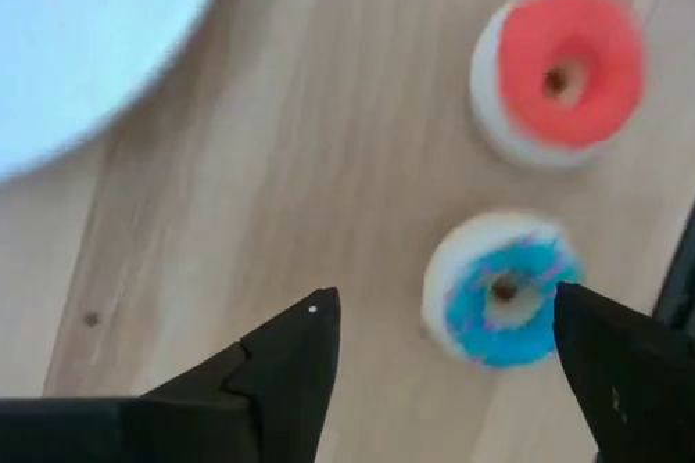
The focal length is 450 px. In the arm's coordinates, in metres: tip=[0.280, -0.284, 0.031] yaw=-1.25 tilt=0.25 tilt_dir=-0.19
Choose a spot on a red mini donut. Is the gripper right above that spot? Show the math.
Red mini donut: at (569, 25)
Where the gripper would land: (417, 258)
Offset right in the image ≈ 0.039 m
Offset up in the image ≈ 0.070 m
Image right, in the arm's axes = (cos(yaw), sin(yaw)) = (cos(-1.25), sin(-1.25)) = (0.315, -0.949)
Image up, in the arm's axes = (-sin(yaw), cos(yaw)) = (0.949, 0.315)
Move = offset right * image right + offset up * image up = 0.039 * (0.315, -0.949) + 0.070 * (0.949, 0.315) = (0.079, -0.015) m
Target = tip + move = (0.280, -0.284) + (0.079, -0.015) = (0.359, -0.299) m
Length of the move = sqrt(0.079^2 + (-0.015)^2) = 0.080 m
Lined up (within 0.02 m)? 0.080 >= 0.02, so no
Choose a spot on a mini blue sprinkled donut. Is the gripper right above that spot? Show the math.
Mini blue sprinkled donut: at (504, 257)
Where the gripper would land: (417, 258)
Offset right in the image ≈ 0.024 m
Offset up in the image ≈ 0.004 m
Image right, in the arm's axes = (cos(yaw), sin(yaw)) = (cos(-1.25), sin(-1.25)) = (0.315, -0.949)
Image up, in the arm's axes = (-sin(yaw), cos(yaw)) = (0.949, 0.315)
Move = offset right * image right + offset up * image up = 0.024 * (0.315, -0.949) + 0.004 * (0.949, 0.315) = (0.011, -0.022) m
Target = tip + move = (0.280, -0.284) + (0.011, -0.022) = (0.291, -0.306) m
Length of the move = sqrt(0.011^2 + (-0.022)^2) = 0.025 m
Lined up (within 0.02 m)? 0.025 >= 0.02, so no
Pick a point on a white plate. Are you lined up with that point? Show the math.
White plate: at (72, 31)
Where the gripper would land: (417, 258)
Offset right in the image ≈ -0.097 m
Offset up in the image ≈ 0.068 m
Image right, in the arm's axes = (cos(yaw), sin(yaw)) = (cos(-1.25), sin(-1.25)) = (0.315, -0.949)
Image up, in the arm's axes = (-sin(yaw), cos(yaw)) = (0.949, 0.315)
Move = offset right * image right + offset up * image up = -0.097 * (0.315, -0.949) + 0.068 * (0.949, 0.315) = (0.034, 0.113) m
Target = tip + move = (0.280, -0.284) + (0.034, 0.113) = (0.314, -0.171) m
Length of the move = sqrt(0.034^2 + 0.113^2) = 0.118 m
Lined up (within 0.02 m)? 0.118 >= 0.02, so no
